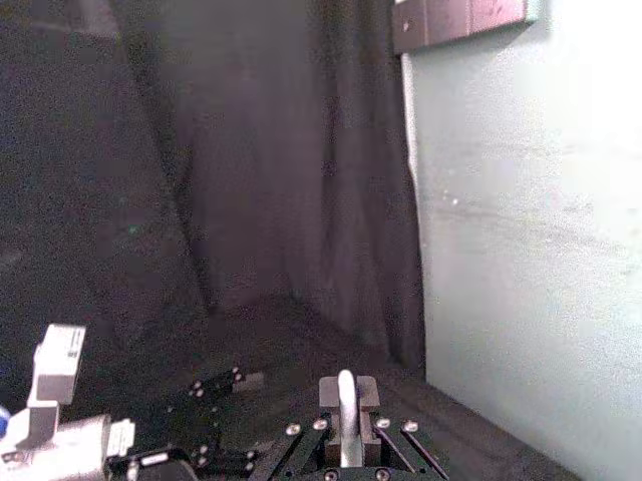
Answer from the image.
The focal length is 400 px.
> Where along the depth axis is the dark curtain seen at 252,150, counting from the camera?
0.779 m
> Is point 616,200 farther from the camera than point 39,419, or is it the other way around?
point 616,200
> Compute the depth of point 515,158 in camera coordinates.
0.666 m
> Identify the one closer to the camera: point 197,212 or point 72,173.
point 72,173
